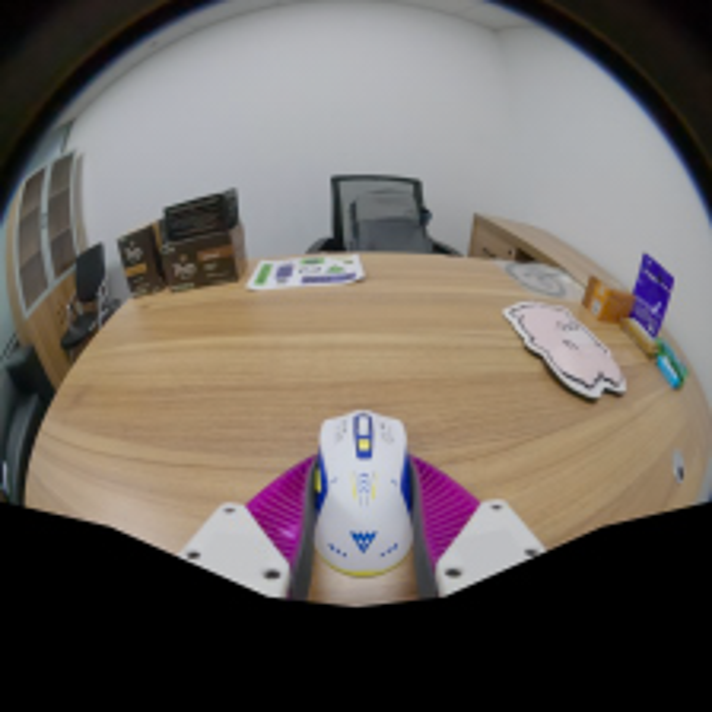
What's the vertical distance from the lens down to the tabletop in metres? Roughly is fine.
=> The camera is at 0.19 meters.
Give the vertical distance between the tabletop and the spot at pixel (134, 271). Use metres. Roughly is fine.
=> Its height is 0.06 meters.
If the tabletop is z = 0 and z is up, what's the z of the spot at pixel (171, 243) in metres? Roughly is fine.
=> Its height is 0.10 meters.
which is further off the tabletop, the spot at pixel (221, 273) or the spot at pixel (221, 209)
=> The spot at pixel (221, 209) is higher.
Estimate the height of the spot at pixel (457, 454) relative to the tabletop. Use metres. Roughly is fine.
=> Its height is 0.00 meters.
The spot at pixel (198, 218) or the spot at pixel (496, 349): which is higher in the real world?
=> The spot at pixel (198, 218) is higher.
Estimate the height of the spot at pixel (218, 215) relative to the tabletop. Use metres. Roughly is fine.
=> It's 0.13 meters up.
